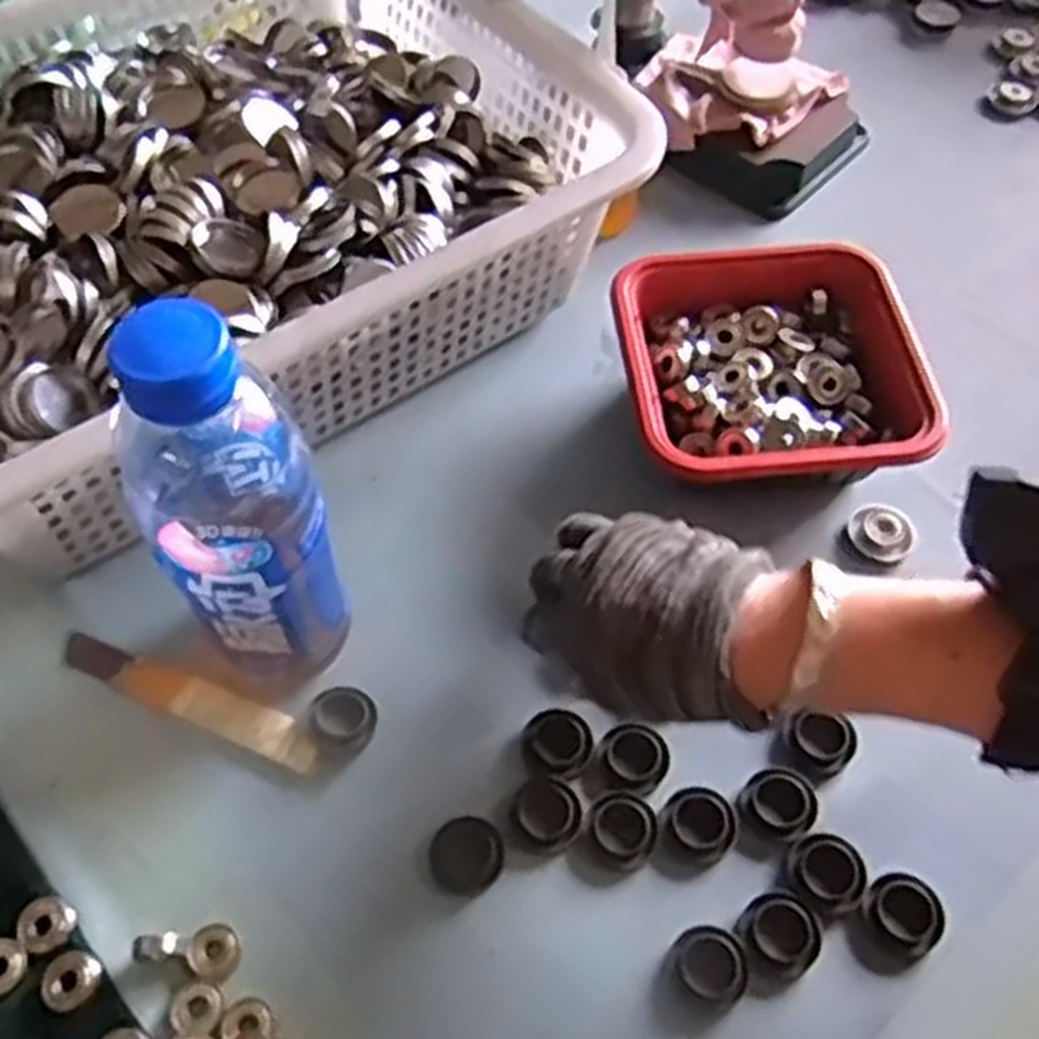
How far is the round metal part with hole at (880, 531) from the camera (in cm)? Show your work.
Edge pixels: (843, 534), (917, 534)
Physical size ≈ 3.9 cm
Size in pixels = 917 - 843 = 74 px
Focal length ≈ 1050 px
Distance from the camera = focal length × physical size / size in pixels = 1050 × 3.9 / 74 = 55.3 cm
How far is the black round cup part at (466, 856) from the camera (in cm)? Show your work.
Edge pixels: (466, 815), (466, 897)
Physical size ≈ 3.5 cm
Size in pixels = 897 - 815 = 82 px
Distance from the camera = focal length × physical size / size in pixels = 1050 × 3.5 / 82 = 44.8 cm
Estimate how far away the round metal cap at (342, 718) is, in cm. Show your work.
Edge pixels: (307, 716), (378, 716)
Physical size ≈ 3.3 cm
Size in pixels = 378 - 307 = 71 px
Distance from the camera = focal length × physical size / size in pixels = 1050 × 3.3 / 71 = 48.8 cm
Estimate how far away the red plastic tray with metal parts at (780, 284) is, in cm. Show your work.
Edge pixels: (622, 361), (928, 361)
Physical size ≈ 16.6 cm
Size in pixels = 928 - 622 = 306 px
Distance from the camera = focal length × physical size / size in pixels = 1050 × 16.6 / 306 = 57.0 cm
